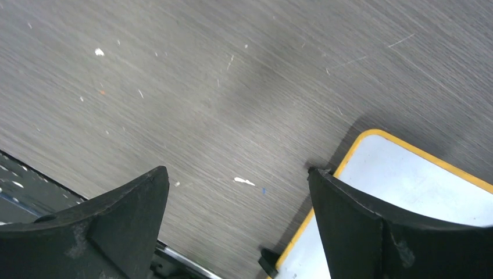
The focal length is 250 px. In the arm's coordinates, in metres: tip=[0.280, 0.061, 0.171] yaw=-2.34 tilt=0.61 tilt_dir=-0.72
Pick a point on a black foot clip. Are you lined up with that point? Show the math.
Black foot clip: pixel (267, 261)
Spot straight below the gripper: (245, 123)
Error right in the image ≈ 0.031 m
Error up in the image ≈ -0.189 m
Image right, in the arm's axes = (cos(yaw), sin(yaw)) = (cos(-2.34), sin(-2.34)) = (-0.696, -0.718)
Image up, in the arm's axes = (-sin(yaw), cos(yaw)) = (0.718, -0.696)
Move = error right × image right + error up × image up = 0.031 × (-0.696, -0.718) + (-0.189) × (0.718, -0.696) = (-0.157, 0.109) m
Goal = tip + move = (0.280, 0.061) + (-0.157, 0.109) = (0.123, 0.170) m
Length of the move = √((-0.157)² + 0.109²) = 0.191 m
Lined up (within 0.02 m)? 0.191 ≥ 0.02, so no
